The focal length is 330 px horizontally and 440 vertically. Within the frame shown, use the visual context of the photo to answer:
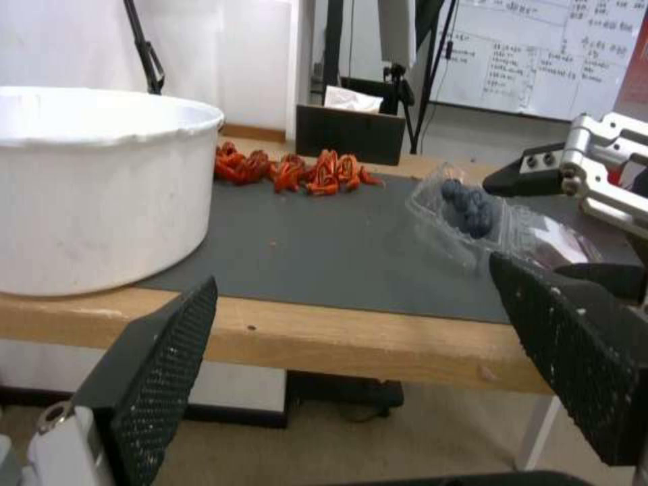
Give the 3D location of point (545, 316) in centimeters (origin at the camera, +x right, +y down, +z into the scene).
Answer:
(6.4, 1.5, 9.3)

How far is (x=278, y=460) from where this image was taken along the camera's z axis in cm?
108.1

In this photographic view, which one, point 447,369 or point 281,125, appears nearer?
point 447,369

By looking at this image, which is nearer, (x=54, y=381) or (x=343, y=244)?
(x=343, y=244)

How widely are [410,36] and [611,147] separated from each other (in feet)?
3.957

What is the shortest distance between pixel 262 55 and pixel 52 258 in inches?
25.36

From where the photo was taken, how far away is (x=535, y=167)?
0.193 meters

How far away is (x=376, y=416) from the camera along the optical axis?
1254 millimetres

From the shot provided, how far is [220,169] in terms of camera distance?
1.516ft

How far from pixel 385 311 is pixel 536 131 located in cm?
344.7

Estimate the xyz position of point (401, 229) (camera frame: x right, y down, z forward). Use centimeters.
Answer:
(9.6, -1.5, 39.9)

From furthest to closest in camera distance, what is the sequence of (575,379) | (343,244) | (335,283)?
1. (343,244)
2. (335,283)
3. (575,379)

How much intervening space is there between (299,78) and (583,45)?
103.92 inches

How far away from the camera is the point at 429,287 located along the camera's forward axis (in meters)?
0.291

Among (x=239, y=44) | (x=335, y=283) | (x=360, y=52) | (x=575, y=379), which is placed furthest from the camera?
(x=360, y=52)

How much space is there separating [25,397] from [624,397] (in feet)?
5.389

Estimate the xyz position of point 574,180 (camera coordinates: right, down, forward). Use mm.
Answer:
(130, -25, 167)

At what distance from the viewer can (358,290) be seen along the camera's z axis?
0.276 metres

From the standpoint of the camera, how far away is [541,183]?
18.9 centimetres

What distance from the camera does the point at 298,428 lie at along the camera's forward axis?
1182 mm

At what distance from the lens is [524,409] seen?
4.438 ft

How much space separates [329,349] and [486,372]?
0.353 feet

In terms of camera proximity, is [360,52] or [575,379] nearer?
[575,379]
